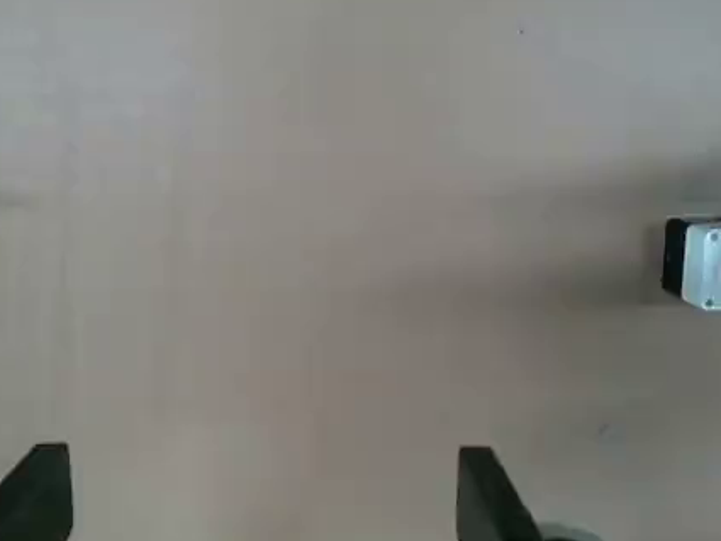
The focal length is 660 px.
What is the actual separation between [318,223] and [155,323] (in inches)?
7.26

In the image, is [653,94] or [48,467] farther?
[653,94]

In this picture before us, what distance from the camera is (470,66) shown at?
596 millimetres

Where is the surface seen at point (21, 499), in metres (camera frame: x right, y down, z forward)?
(-0.060, 0.041, 0.113)

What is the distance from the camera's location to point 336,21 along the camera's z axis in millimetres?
576

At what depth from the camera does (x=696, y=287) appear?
599 millimetres

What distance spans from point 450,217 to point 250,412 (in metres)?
0.272

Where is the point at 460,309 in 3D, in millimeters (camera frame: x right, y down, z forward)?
(95, 37, 645)

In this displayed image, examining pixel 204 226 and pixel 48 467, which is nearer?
pixel 48 467

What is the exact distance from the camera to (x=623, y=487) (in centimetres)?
70.1

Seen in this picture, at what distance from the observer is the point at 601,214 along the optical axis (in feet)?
2.090

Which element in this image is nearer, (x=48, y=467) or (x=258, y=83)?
(x=48, y=467)

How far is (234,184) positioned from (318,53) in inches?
5.51

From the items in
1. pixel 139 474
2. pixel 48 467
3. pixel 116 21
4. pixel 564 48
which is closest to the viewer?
pixel 48 467

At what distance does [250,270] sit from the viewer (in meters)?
0.619

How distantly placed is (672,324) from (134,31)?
578 millimetres

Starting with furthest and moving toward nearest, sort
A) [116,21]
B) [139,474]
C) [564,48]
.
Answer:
[139,474] > [564,48] > [116,21]

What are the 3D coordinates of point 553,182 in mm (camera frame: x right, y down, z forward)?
(178, -83, 626)

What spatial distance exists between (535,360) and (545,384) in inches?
1.07

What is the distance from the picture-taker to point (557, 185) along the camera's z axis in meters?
0.627

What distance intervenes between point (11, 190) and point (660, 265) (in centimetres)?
61.8

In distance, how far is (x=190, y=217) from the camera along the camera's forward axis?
0.604 metres

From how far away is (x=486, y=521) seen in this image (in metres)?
0.118
